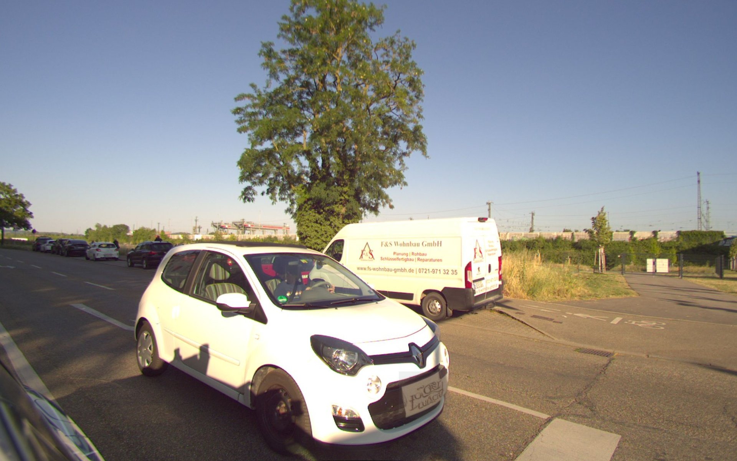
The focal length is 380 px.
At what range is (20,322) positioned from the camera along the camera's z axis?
6.63 meters

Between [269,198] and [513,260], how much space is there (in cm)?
1411

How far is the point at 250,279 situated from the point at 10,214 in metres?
86.0

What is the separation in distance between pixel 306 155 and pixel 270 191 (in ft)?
17.3

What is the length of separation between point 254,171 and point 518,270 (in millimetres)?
14338

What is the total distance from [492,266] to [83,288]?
12347 mm

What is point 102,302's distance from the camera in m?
9.47

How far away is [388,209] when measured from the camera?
72.3 ft

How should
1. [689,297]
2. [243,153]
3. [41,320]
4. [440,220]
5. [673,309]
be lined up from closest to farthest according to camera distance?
[41,320] → [440,220] → [673,309] → [689,297] → [243,153]

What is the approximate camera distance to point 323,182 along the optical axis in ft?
70.2

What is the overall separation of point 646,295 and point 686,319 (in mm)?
5967

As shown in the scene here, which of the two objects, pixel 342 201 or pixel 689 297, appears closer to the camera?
pixel 689 297

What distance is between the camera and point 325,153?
73.0 ft

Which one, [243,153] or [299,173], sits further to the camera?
[299,173]

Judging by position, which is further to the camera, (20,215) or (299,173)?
(20,215)

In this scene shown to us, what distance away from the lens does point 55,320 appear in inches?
273

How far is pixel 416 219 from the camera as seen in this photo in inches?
403

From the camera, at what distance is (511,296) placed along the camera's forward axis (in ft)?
40.9

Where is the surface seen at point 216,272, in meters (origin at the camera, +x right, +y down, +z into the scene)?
(-1.55, 0.45, 4.04)

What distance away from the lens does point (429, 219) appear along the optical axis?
9.92 m

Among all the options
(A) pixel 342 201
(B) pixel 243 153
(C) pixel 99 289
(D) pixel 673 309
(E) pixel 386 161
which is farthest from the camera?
(E) pixel 386 161

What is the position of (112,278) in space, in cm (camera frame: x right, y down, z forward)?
(-1095, 209, 1673)

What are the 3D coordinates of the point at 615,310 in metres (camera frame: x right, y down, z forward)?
(7.13, 2.22, 10.79)
